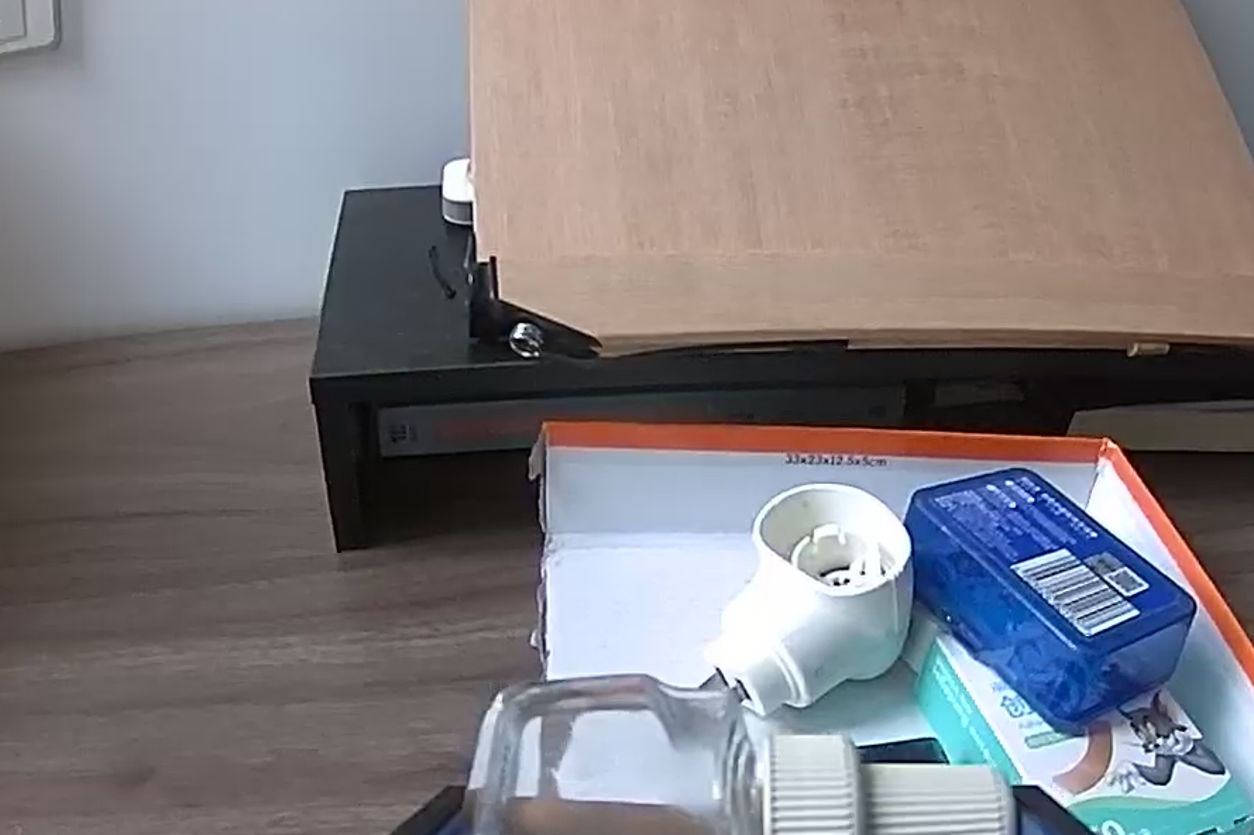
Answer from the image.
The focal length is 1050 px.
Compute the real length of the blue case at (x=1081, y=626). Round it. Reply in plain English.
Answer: The overall length of the blue case at (x=1081, y=626) works out to 10 centimetres.
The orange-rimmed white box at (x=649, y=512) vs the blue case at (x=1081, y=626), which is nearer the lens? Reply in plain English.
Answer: The orange-rimmed white box at (x=649, y=512) and the blue case at (x=1081, y=626) differ in depth, and the closer of them is the blue case.
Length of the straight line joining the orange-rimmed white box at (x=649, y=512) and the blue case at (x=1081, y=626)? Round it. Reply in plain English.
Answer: As the crow flies, the orange-rimmed white box at (x=649, y=512) to the blue case at (x=1081, y=626) is 18 centimetres.
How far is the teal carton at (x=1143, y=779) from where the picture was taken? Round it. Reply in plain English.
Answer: The teal carton at (x=1143, y=779) is at a depth of 30 centimetres.
